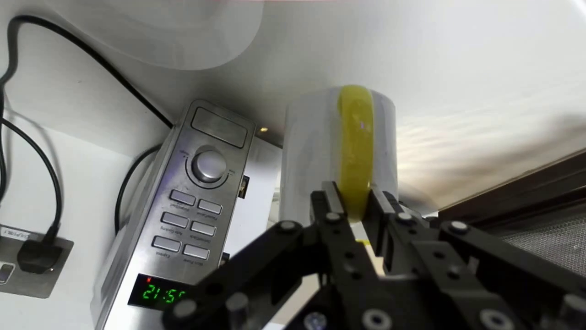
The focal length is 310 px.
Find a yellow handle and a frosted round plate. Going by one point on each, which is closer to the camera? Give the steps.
Yellow handle: pixel (355, 101), depth ≈ 16.1 cm
Frosted round plate: pixel (186, 35), depth ≈ 27.1 cm
Depths: 16.1 < 27.1
Closer: yellow handle
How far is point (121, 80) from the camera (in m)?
0.35
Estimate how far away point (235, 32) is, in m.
0.26
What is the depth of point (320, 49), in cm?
26.9
